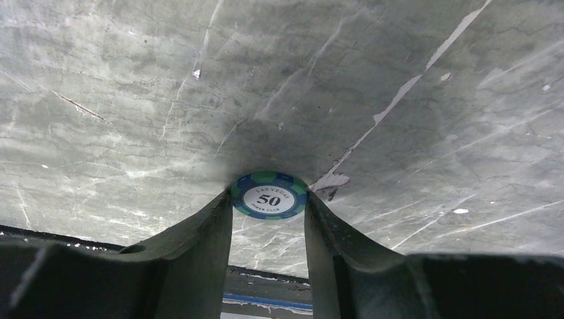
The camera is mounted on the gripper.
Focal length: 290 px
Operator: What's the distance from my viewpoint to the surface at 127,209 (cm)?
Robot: 16.3cm.
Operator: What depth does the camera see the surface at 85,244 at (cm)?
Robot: 20.0cm.
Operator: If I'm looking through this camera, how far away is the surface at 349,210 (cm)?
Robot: 16.0cm.
